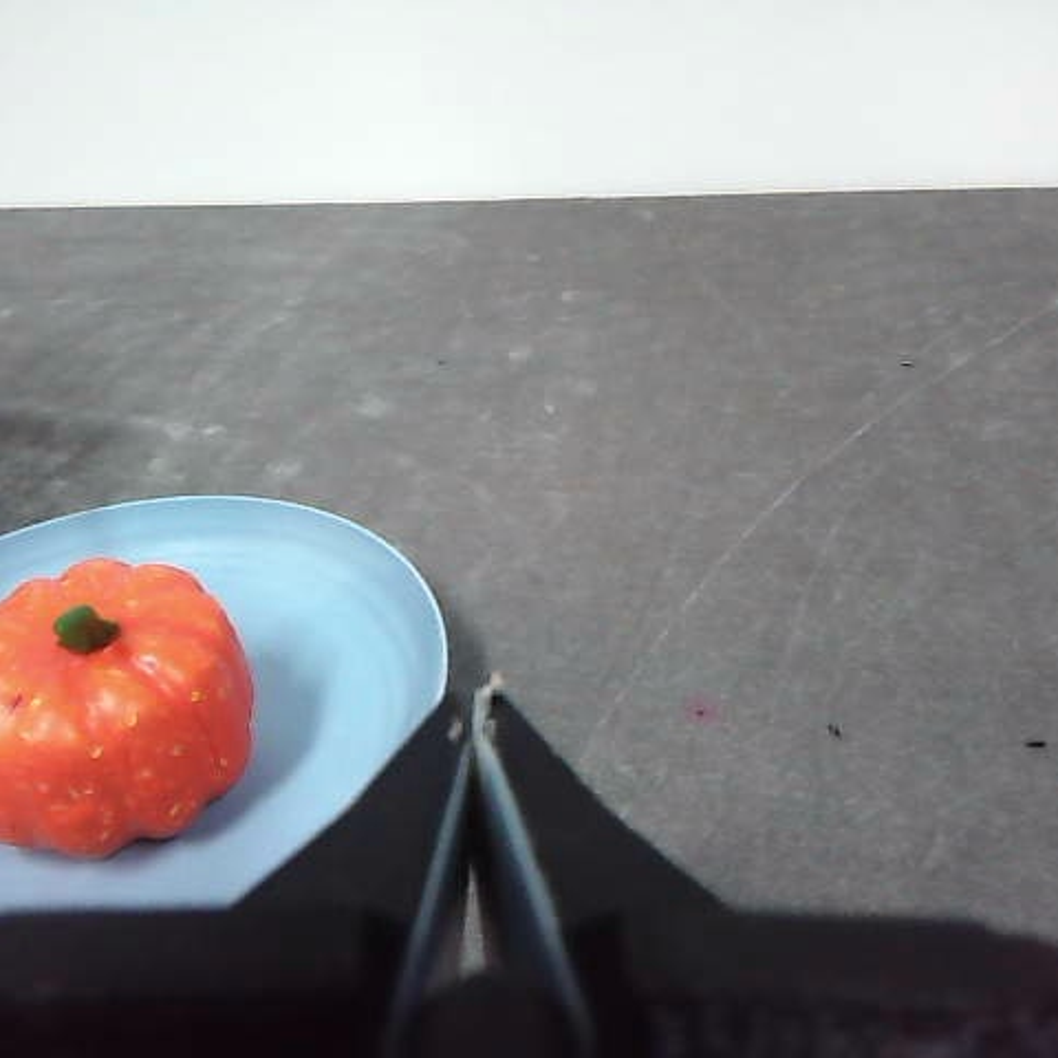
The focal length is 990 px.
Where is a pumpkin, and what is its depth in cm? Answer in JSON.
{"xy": [91, 704], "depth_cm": 23.6}
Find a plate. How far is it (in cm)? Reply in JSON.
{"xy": [336, 607], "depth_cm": 33.6}
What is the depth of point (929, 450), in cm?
40.2
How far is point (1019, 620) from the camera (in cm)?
31.5
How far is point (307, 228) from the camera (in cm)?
71.6
